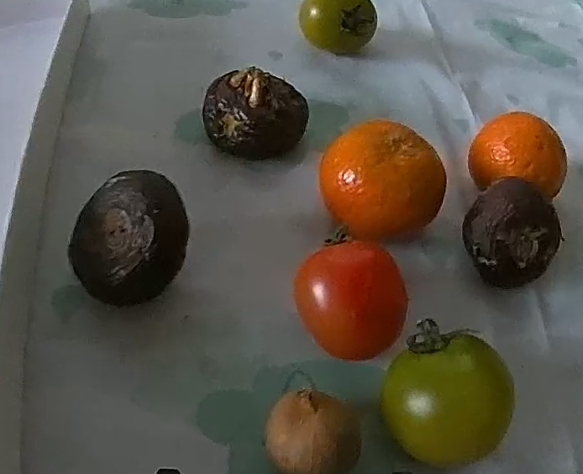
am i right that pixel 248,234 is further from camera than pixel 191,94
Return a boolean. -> False
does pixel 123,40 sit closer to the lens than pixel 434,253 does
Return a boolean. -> False
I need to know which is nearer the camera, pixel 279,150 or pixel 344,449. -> Pixel 344,449.
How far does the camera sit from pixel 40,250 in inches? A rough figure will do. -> 6 inches.
